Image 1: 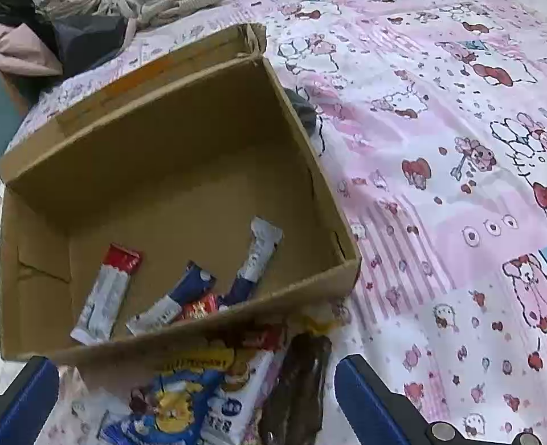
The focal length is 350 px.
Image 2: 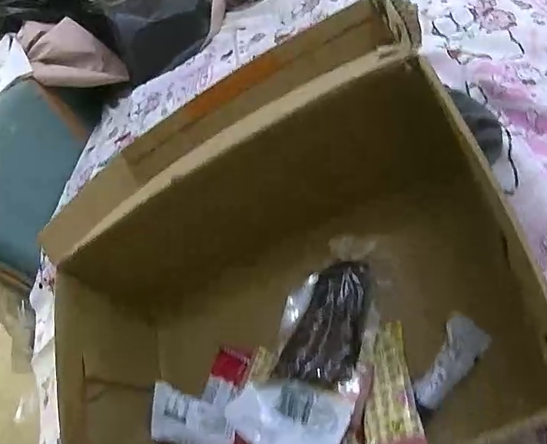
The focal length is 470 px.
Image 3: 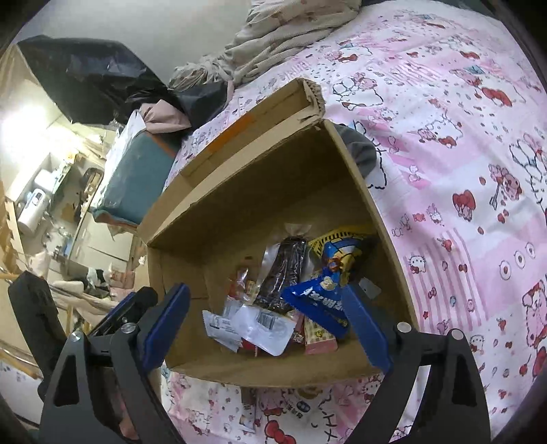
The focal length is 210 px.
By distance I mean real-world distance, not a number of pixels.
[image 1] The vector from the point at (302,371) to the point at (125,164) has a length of 10 in.
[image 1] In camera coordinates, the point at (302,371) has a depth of 9 in.
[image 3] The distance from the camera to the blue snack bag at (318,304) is 7 in.
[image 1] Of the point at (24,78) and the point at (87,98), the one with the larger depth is the point at (24,78).
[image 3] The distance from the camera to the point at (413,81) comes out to 9 in.
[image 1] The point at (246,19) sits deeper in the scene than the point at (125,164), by 13 in.
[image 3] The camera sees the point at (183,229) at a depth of 10 in.
